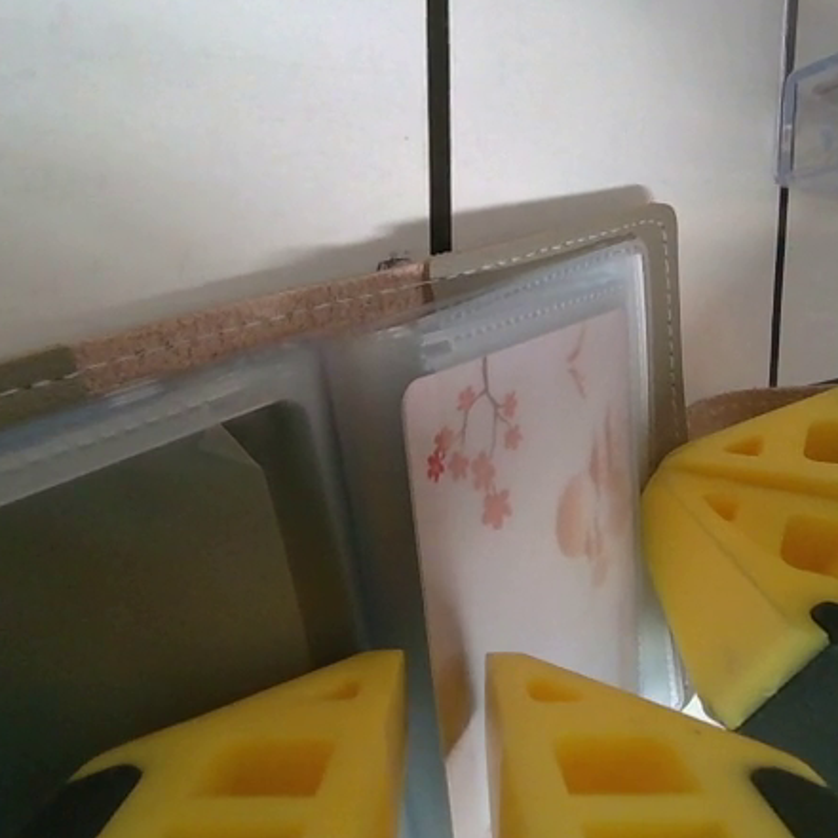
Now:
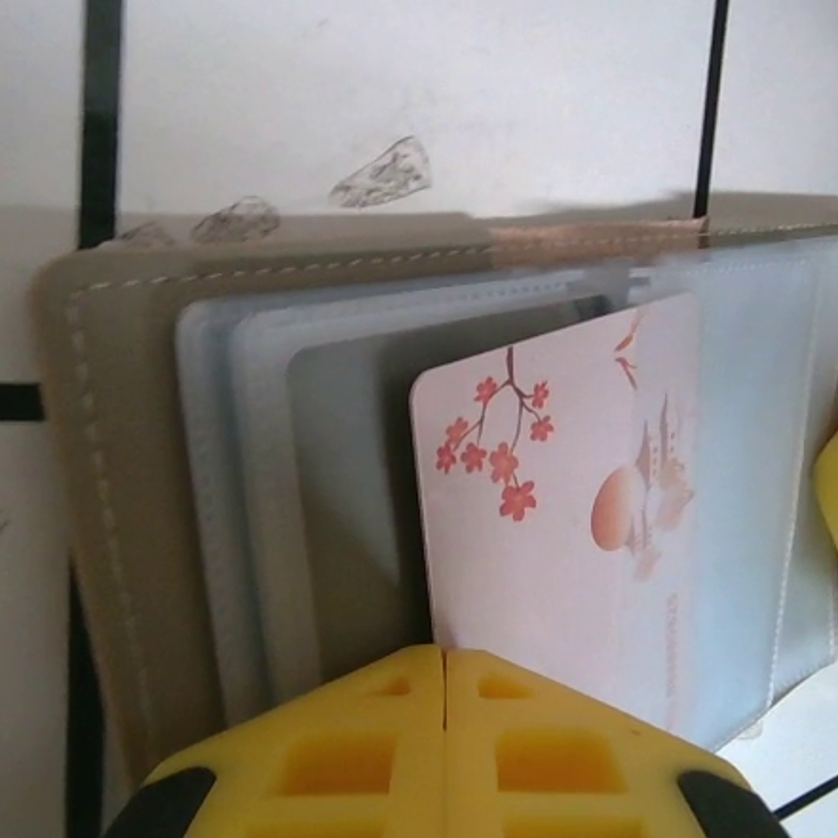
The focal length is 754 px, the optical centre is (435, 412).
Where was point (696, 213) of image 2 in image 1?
[432, 248]
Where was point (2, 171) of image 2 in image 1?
out of view
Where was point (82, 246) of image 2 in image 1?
out of view
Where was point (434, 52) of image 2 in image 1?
out of view
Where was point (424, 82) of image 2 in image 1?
out of view
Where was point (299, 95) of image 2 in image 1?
out of view
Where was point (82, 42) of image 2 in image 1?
out of view
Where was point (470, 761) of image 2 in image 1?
on the gripper
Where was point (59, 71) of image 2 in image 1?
out of view
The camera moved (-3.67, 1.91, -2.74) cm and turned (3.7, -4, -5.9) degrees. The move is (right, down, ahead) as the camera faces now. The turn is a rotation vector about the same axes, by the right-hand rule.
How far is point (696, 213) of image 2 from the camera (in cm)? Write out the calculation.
Match in image 1: (432, 248)
Lens distortion: small
Without the rotation = (432, 248) rotated by (-3.7, 4, 5.9) degrees = (499, 301)
Shift in x = 499 - 696 = -197 px
Pixels from centre = 499 - 435 = 64 px
Depth = (focal length * move right - pixels from centre * move ahead) / shift = (754 * (-3.67) - 64 * (-2.74)) / (-197) = (-2767.18 - (-175.36)) / (-197) = -2591.82 / (-197) = 13.2 cm
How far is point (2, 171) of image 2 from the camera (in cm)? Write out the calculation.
Match in image 1: out of view, so can't triangulate
Estimated depth: about 7.2 cm
